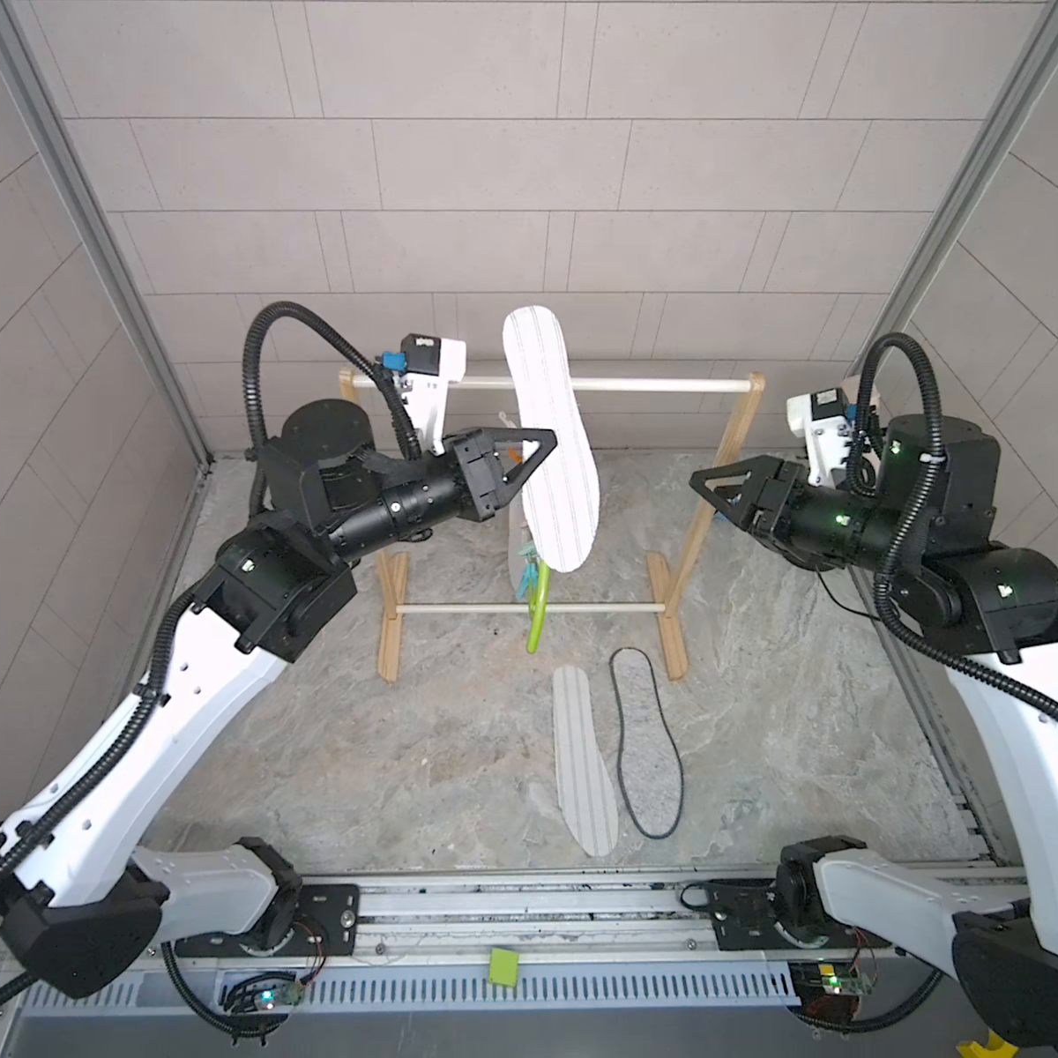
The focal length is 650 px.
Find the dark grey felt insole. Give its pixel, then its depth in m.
(651, 764), 0.853 m
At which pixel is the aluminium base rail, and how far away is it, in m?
(569, 923), 0.745 m
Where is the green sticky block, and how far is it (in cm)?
(502, 965), 69.6 cm
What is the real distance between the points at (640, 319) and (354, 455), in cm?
78.8
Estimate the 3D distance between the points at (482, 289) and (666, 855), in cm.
82.7
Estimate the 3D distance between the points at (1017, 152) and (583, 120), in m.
0.546
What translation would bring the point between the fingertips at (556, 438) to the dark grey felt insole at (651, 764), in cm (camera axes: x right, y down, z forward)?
16.0, 39.6, 31.5
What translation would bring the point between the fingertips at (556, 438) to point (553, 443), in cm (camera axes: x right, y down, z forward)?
-0.3, 0.5, -0.5
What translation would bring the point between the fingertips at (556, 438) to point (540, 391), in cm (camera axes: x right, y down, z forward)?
-1.4, -3.8, -0.4
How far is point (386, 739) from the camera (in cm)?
88.1
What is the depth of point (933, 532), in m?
0.450
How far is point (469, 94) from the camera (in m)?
0.807
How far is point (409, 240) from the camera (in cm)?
95.3
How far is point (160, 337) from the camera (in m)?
1.059
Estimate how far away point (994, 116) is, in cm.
81.4
